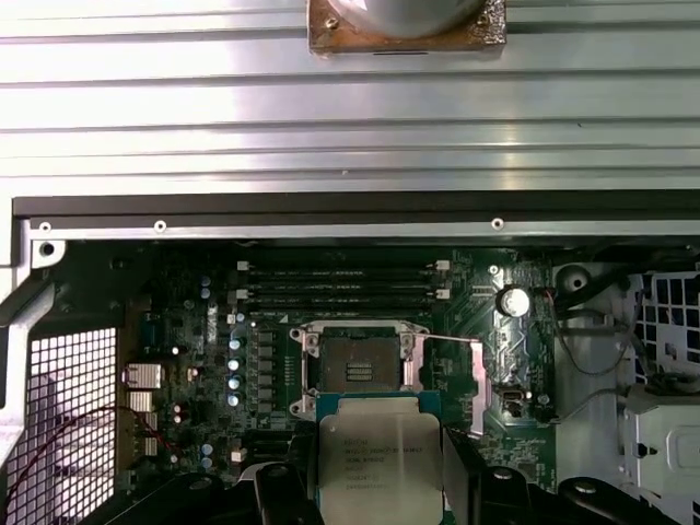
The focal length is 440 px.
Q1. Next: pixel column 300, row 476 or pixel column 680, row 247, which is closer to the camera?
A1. Pixel column 300, row 476

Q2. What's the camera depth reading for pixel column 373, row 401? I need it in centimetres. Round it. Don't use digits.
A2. Sixteen centimetres

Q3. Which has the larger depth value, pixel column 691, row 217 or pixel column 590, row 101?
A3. Pixel column 590, row 101

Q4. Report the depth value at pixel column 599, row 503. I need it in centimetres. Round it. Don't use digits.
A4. Ten centimetres

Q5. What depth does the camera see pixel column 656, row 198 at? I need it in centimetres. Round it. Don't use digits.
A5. Seventeen centimetres

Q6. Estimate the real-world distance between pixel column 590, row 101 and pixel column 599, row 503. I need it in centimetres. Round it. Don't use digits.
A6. Thirty-three centimetres

